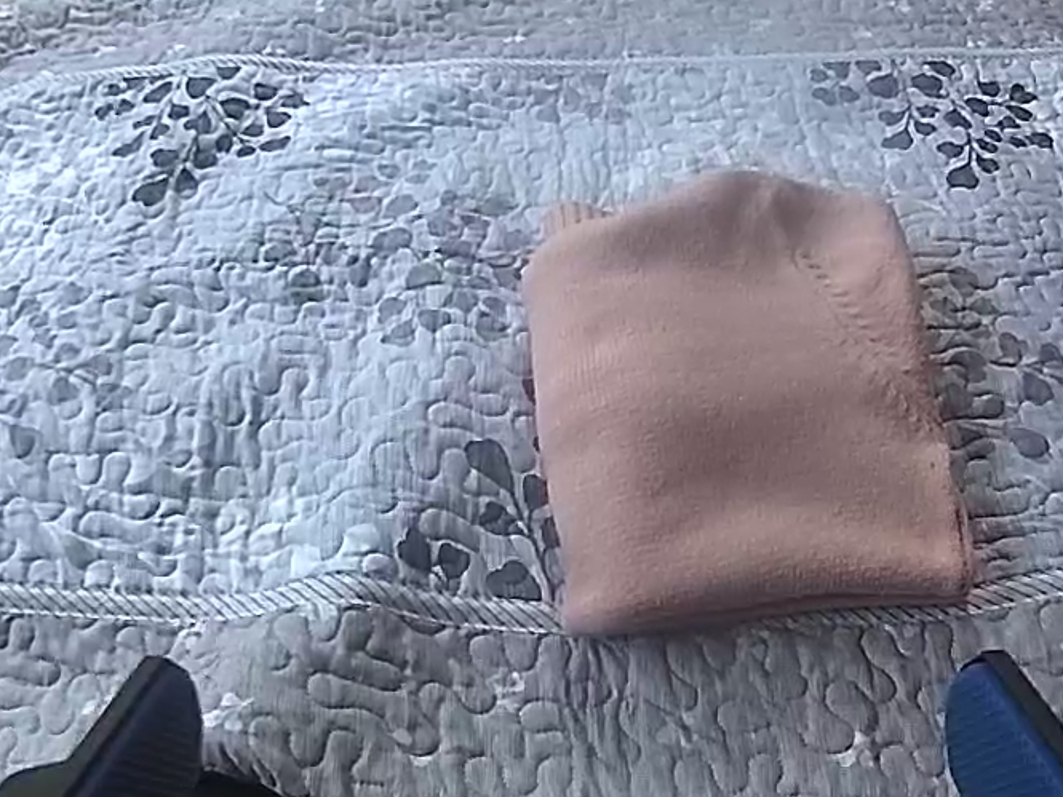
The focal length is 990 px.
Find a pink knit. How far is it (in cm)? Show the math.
Pixel: (736, 400)
Edges: (539, 426), (929, 376)
Apparent span = √((929 - 539)² + (426 - 376)²) = 393 px
True span ≈ 21.5 cm
Depth = focal length · true span / apparent span = 990 · 21.5 / 393 = 54.2 cm
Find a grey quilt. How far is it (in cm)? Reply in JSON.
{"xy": [106, 328], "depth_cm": 59.5}
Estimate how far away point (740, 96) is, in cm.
77.4
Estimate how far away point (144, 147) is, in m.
0.712
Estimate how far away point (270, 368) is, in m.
0.582
